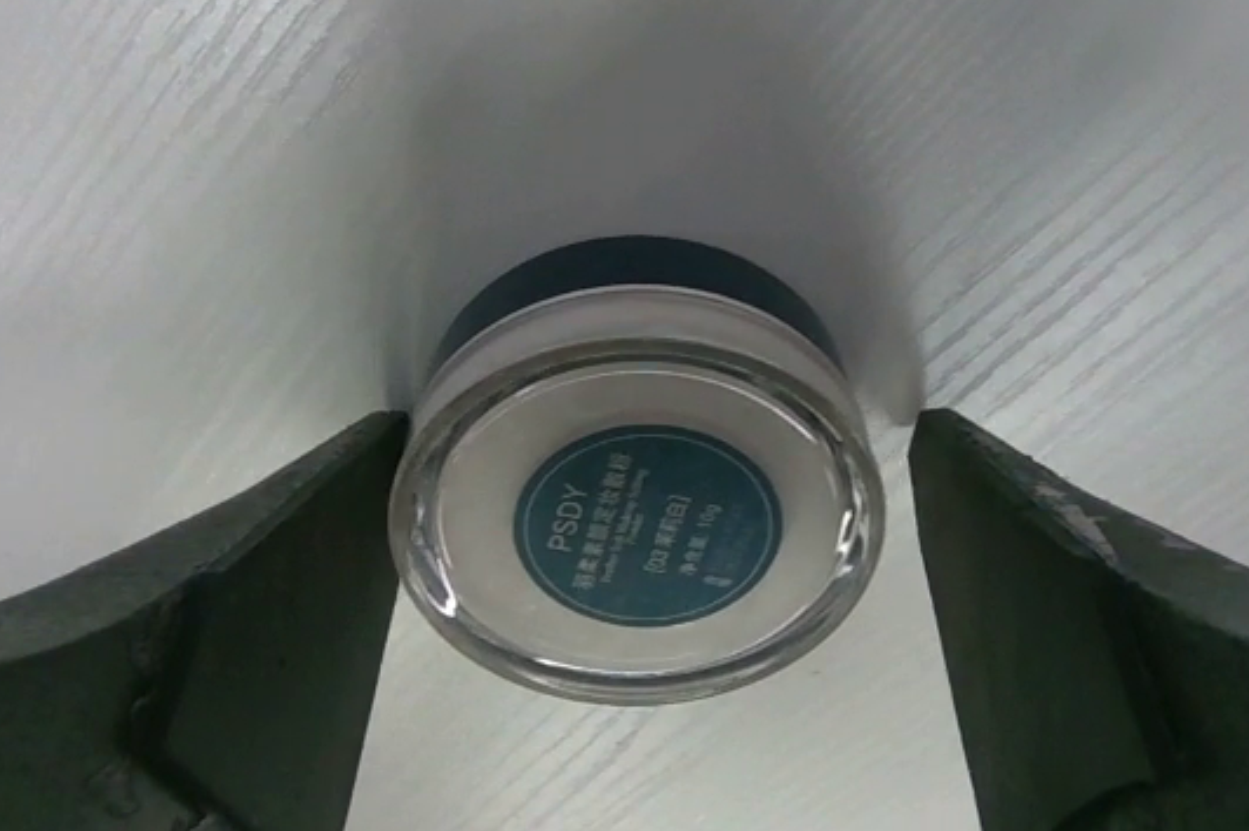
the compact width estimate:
2.3 inches.
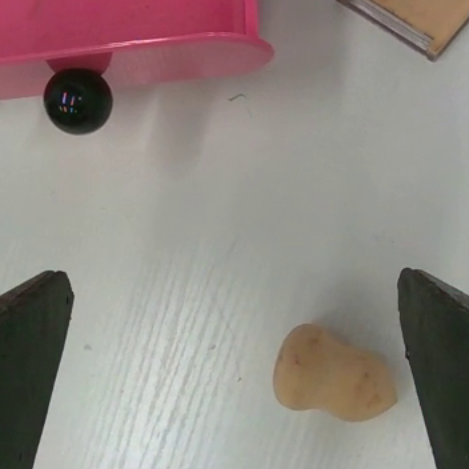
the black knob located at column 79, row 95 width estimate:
1.1 inches.
